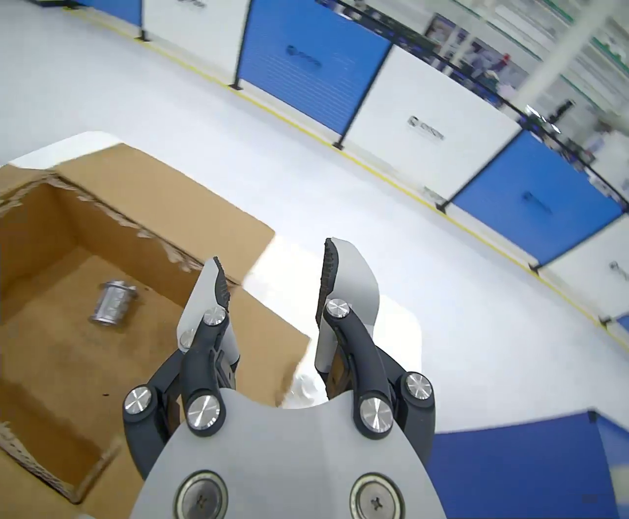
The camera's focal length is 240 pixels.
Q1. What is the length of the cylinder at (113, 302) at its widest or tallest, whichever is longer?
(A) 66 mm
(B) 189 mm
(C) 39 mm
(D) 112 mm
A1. (A)

